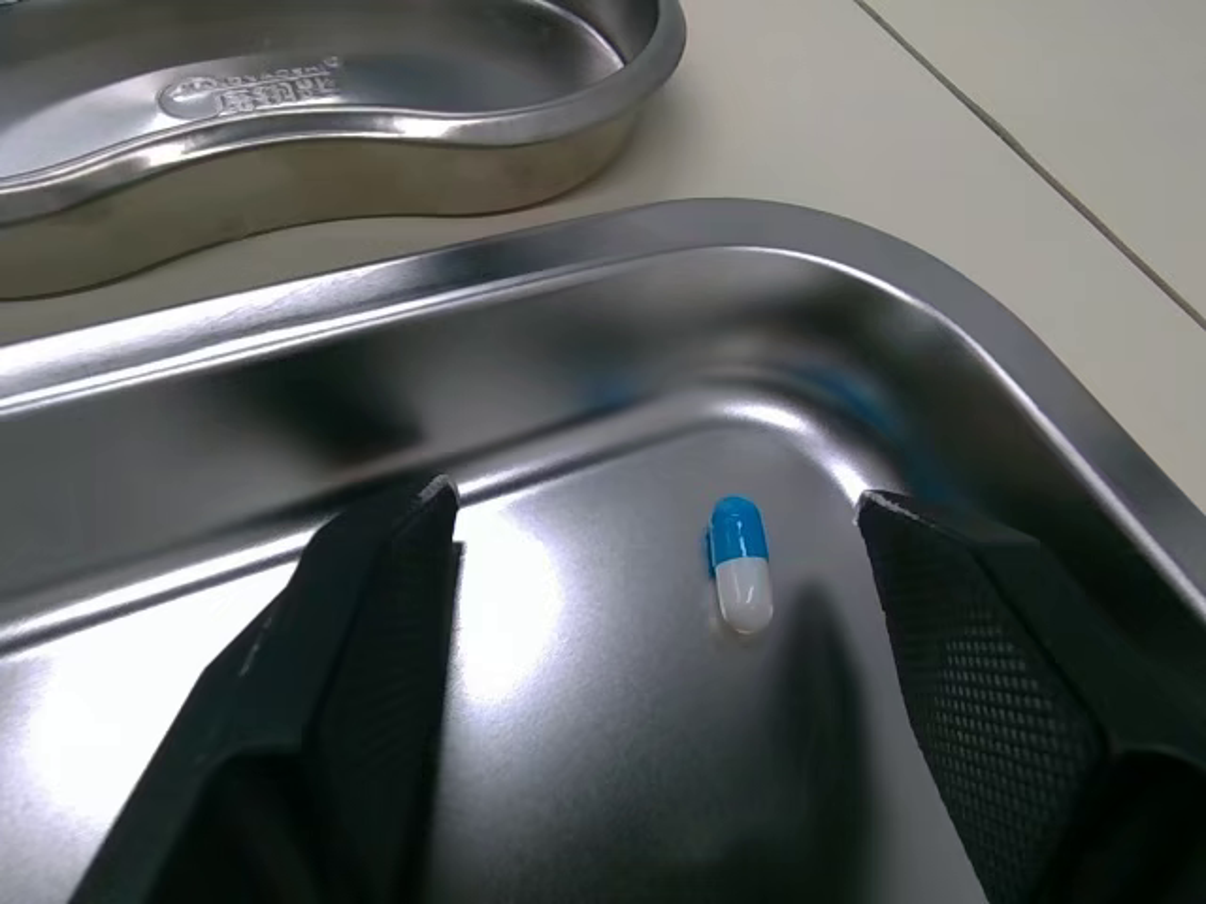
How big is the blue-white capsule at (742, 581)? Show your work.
True size ≈ 2.0 cm
Edge pixels: (729, 497), (751, 631)
Apparent size = √((751 - 729)² + (631 - 497)²) = 136 px
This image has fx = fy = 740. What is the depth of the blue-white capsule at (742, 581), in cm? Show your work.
Distance from the camera = focal length × true size / apparent size = 740 × 2.0 / 136 = 10.9 cm
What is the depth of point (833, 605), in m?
0.11
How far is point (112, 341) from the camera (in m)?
0.09
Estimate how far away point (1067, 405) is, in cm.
9.9
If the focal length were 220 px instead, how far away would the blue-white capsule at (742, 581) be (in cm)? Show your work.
Distance from the camera = focal length × true size / apparent size = 220 × 2.0 / 136 = 3.2 cm
